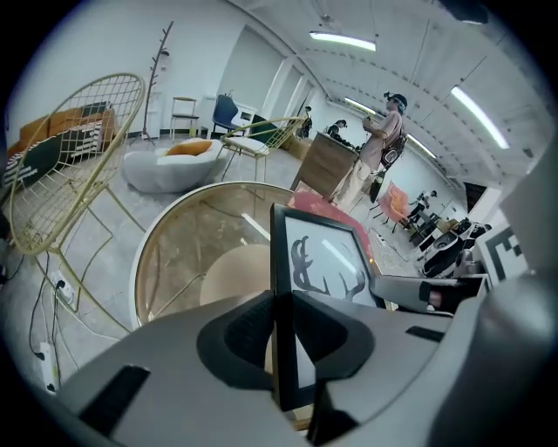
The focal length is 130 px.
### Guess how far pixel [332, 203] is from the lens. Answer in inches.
Estimated at 62.4 inches.

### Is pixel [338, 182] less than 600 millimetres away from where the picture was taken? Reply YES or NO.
NO

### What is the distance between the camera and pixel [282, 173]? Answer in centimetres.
About 200.1 centimetres from the camera.

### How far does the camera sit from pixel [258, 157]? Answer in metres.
I'd estimate 0.754 metres.

